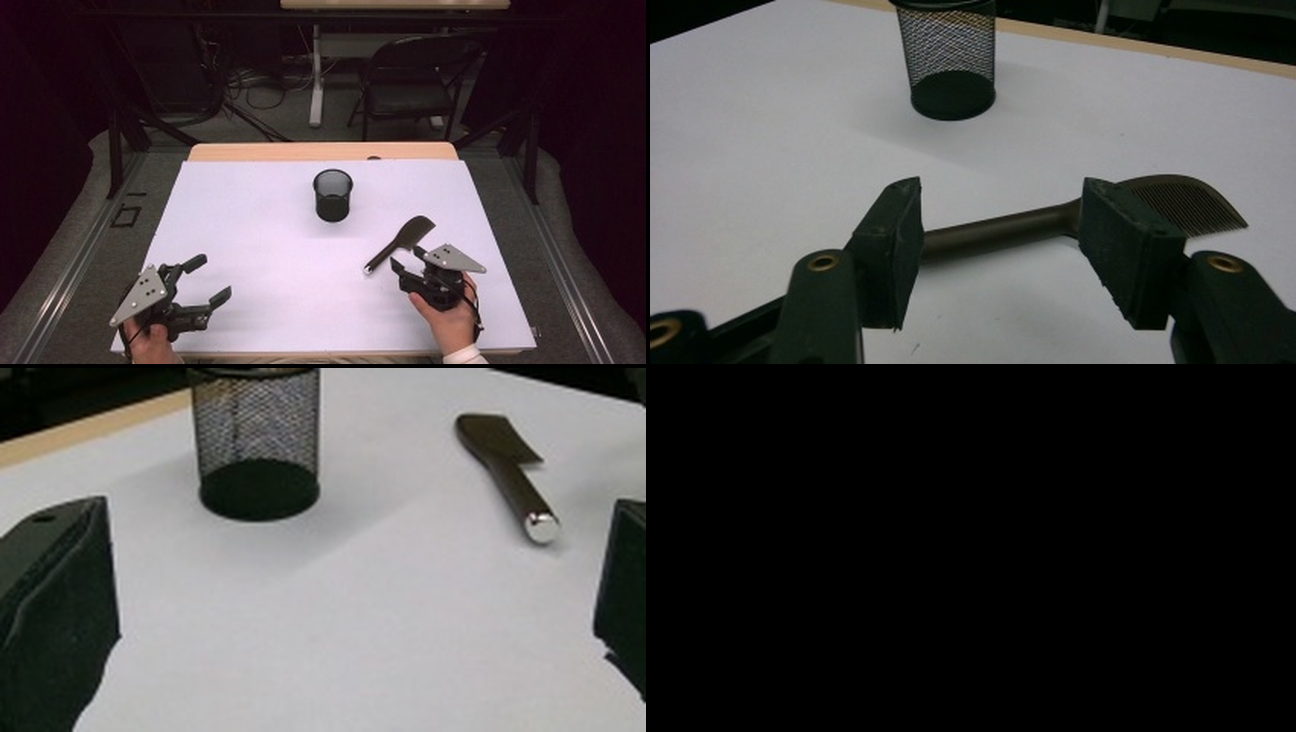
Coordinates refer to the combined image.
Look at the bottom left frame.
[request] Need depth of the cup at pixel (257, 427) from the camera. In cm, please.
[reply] About 37.3 cm.
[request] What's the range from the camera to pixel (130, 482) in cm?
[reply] About 45.3 cm.
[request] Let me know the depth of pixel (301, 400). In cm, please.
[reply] About 37.6 cm.
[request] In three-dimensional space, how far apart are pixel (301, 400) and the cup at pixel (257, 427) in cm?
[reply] About 3.1 cm.
